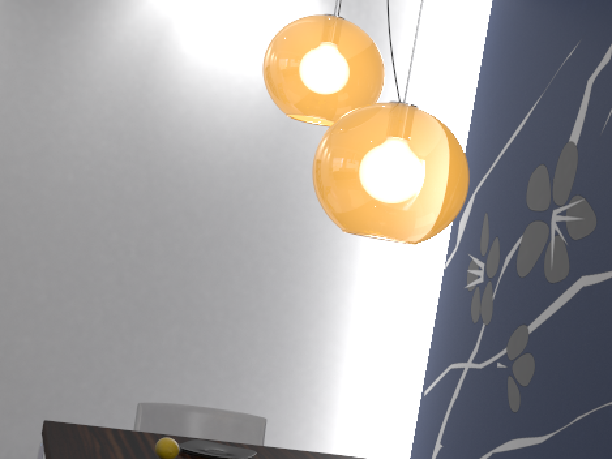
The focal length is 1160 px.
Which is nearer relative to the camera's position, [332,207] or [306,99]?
[332,207]

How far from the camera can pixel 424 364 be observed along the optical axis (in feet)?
22.2

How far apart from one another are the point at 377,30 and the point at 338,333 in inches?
68.6

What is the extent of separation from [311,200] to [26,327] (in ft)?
5.46

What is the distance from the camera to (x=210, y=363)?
647 centimetres

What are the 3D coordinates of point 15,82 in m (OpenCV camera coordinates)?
(-1.48, -0.75, 6.21)

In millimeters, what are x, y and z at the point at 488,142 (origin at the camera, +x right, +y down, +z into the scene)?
(977, -467, 6164)

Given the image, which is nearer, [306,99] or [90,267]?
[306,99]

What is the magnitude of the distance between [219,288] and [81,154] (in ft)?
3.33

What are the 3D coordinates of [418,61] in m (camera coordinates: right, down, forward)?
(0.65, -0.97, 6.72)

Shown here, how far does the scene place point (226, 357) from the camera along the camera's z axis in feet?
21.3

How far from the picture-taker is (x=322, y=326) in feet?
21.7

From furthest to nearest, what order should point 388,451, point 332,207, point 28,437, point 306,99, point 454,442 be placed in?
1. point 388,451
2. point 28,437
3. point 454,442
4. point 306,99
5. point 332,207

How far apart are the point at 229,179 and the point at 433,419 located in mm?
1729

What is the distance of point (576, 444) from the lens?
463 cm

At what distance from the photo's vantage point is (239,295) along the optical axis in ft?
21.3

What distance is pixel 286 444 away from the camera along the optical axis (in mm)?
6578

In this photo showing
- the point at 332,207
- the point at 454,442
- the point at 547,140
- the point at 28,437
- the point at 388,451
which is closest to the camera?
the point at 332,207

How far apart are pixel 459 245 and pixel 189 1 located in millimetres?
1958

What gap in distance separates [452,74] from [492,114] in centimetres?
67

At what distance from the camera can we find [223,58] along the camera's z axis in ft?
21.2

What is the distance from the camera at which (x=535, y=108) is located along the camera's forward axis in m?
5.65

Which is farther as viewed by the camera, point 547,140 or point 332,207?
point 547,140
